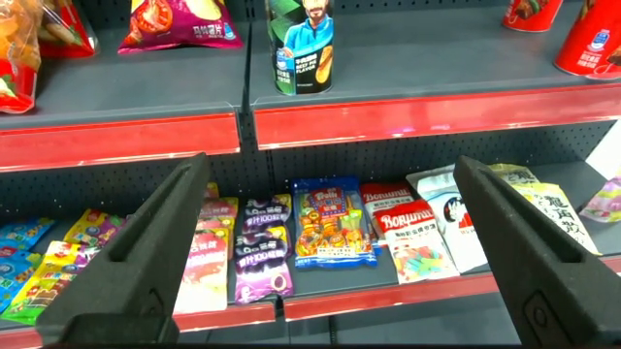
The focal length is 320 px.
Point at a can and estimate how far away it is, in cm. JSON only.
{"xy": [301, 22], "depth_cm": 28.1}
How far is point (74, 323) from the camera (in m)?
0.061
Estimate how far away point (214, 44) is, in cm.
43.9
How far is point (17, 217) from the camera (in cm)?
75.2
